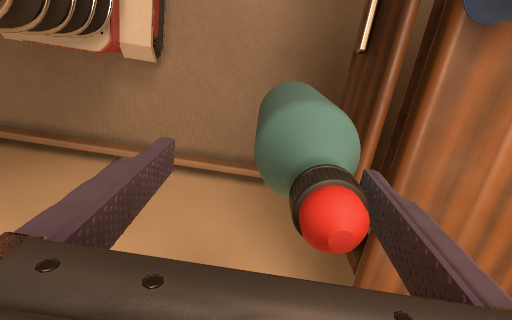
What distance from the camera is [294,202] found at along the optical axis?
0.130 m

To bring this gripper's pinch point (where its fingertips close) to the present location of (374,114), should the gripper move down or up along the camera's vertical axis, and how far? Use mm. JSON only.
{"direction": "up", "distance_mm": 66}

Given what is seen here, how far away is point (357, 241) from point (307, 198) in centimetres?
2.6

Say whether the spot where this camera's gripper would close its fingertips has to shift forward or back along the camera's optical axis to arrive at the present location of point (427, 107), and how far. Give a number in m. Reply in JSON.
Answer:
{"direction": "forward", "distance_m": 0.123}

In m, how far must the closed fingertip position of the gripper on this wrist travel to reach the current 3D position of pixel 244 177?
1.000

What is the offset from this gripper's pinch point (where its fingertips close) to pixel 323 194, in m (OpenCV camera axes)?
(0.019, 0.007, -0.088)

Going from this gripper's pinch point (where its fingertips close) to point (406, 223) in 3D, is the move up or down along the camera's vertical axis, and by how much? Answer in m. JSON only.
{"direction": "down", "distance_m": 0.023}

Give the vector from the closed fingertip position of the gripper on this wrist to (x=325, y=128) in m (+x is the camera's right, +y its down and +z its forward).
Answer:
(0.033, -0.025, -0.033)

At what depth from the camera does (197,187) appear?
1060 mm

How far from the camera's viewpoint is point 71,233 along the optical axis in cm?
9.7

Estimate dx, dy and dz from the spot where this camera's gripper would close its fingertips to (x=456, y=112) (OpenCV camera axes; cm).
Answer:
(21.3, -5.9, 12.2)

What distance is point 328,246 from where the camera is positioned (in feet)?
0.370

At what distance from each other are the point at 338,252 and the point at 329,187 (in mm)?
26

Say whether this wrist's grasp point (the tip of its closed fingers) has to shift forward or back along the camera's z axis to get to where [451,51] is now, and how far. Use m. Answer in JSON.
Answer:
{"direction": "forward", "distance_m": 0.102}

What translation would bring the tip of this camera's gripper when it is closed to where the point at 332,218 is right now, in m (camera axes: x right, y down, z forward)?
(0.021, 0.015, -0.095)

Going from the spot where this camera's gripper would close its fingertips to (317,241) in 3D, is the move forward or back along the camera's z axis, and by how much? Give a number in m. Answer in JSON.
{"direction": "back", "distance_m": 0.091}

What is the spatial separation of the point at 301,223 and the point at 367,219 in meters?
0.026

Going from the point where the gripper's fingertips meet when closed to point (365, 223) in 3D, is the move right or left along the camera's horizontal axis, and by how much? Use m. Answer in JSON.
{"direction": "right", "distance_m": 0.035}

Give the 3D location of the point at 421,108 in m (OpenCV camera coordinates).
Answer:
(0.185, -0.058, 0.336)

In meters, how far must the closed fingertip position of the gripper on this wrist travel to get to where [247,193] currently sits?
0.876
